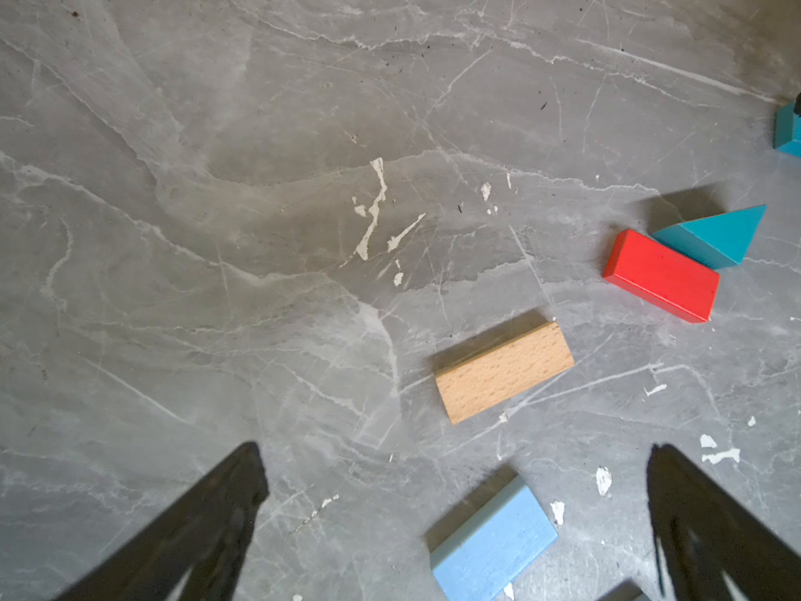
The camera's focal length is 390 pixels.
Estimate the left/right move needed to align the gripper with the triangle block at 711,239.
right: 14.6 centimetres

Please tell me if, in the camera image, the end effector must shift up or down to be aimed at the light-blue block at 506,535.
down

Suppose you drive the end effector forward by 10 centimetres. Would you still come up short of the light-blue block at 506,535?
no

Is the red rectangular block at 653,271 positioned less than 40 centimetres from the arm's fingertips?
yes

Sideways move to line up with the light-blue block at 506,535, please.
right: 2.9 centimetres

How far does the hand need to go straight ahead to be even with the triangle block at 711,239?
13.2 centimetres

